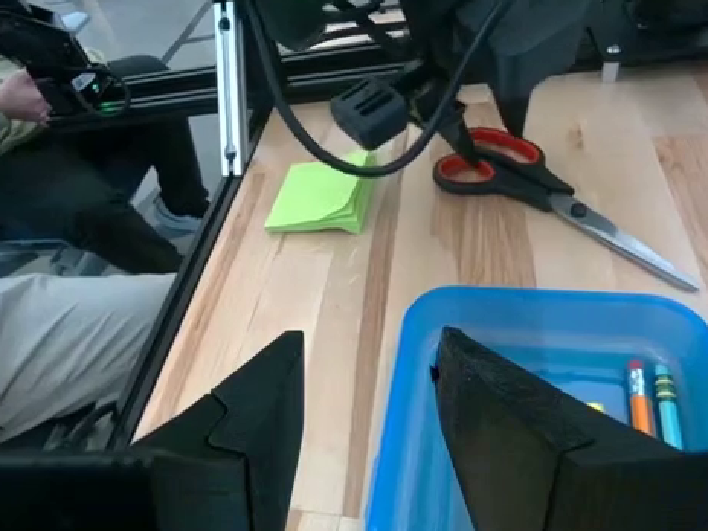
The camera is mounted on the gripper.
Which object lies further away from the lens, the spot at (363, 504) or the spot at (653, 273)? the spot at (653, 273)
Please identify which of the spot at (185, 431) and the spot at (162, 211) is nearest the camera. the spot at (185, 431)
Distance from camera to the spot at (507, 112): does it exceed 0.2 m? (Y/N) Y
